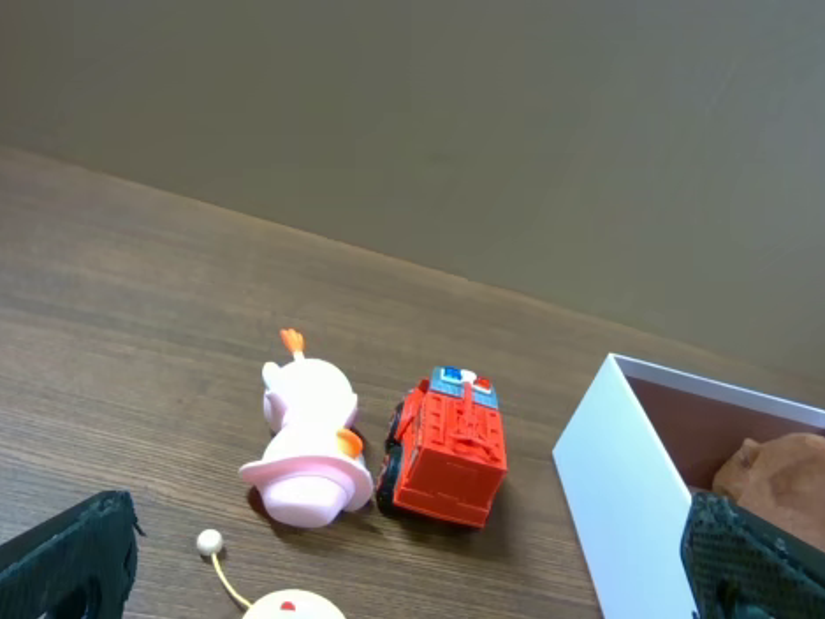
1. You're trying to reach the brown plush toy at 795,480. Move left or right?
From what I can see, right.
2. Robot, how far forward along the approach axis is the brown plush toy at 795,480 from your fingertips?
It's 19.9 cm.
